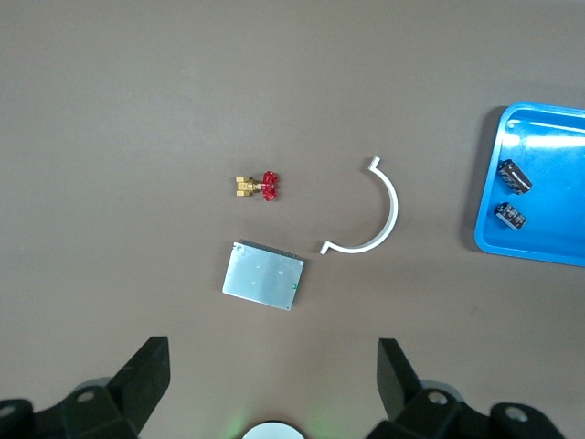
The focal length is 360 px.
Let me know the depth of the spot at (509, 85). 613 millimeters
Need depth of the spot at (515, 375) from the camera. 700 millimeters
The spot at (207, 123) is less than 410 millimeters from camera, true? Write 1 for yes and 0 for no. 0
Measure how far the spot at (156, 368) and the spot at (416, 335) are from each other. 644 millimeters
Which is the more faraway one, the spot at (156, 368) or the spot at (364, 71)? The spot at (364, 71)
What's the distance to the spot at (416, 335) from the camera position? 690 millimeters
